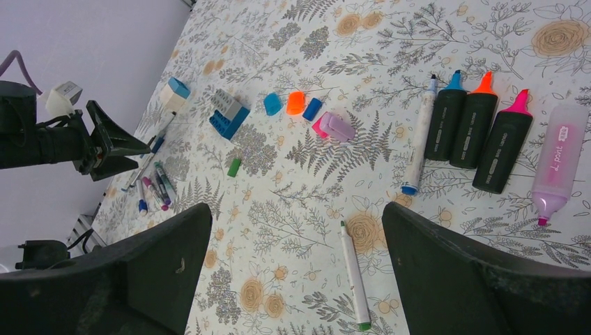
Along the approach direction, how far is the white pen at 429,94 past the fingertips in m?
0.189 m
The white pen at 429,94 on the left side of the tool?
No
